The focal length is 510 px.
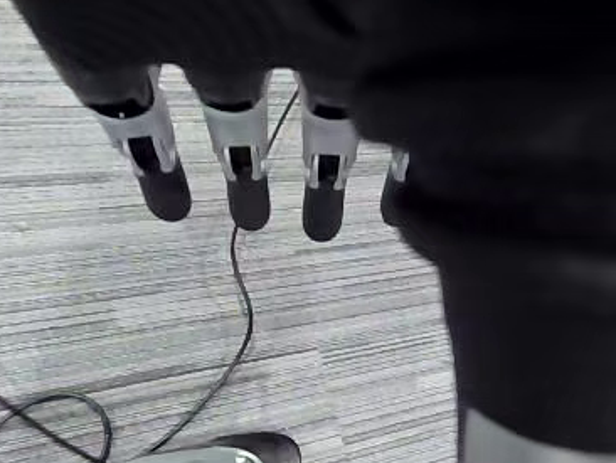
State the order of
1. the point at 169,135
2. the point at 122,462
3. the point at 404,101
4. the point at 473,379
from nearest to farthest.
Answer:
1. the point at 404,101
2. the point at 473,379
3. the point at 169,135
4. the point at 122,462

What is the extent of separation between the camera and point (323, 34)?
6.6cm

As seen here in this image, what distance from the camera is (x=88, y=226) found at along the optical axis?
600 mm

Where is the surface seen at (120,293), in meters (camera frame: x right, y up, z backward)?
(-0.214, -0.072, -0.573)

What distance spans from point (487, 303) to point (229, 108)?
0.317 feet

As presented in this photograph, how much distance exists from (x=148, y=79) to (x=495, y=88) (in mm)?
92

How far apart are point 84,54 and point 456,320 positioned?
2.78 inches

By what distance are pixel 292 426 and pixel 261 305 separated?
0.494ft

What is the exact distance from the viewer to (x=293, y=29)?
68mm

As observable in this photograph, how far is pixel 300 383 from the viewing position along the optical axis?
0.578m

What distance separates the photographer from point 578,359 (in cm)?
6.2

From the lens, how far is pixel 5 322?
1.723ft

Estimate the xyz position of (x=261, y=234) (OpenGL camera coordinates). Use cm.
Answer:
(-6.0, -0.7, -65.8)

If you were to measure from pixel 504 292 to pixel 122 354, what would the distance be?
0.551 meters

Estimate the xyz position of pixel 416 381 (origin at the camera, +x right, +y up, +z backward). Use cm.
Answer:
(13.8, -19.0, -61.8)

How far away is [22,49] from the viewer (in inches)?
26.90

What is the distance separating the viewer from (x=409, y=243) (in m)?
0.067

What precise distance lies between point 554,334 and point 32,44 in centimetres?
77.3

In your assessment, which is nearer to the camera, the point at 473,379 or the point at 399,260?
the point at 473,379

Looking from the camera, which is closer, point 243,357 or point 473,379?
point 473,379

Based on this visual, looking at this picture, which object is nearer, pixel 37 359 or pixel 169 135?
pixel 169 135

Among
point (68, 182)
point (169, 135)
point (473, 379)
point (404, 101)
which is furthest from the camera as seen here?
point (68, 182)

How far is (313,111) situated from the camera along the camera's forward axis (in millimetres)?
148
